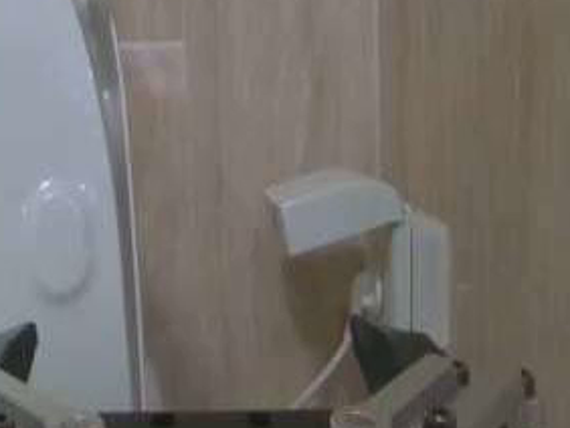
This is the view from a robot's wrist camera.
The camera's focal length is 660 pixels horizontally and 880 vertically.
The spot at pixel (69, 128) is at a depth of 12.5 inches.
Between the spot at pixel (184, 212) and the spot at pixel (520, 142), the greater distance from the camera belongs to the spot at pixel (184, 212).
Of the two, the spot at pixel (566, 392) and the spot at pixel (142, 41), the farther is the spot at pixel (142, 41).
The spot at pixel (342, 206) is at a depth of 22.6 inches.
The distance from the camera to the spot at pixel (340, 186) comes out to 22.8 inches.
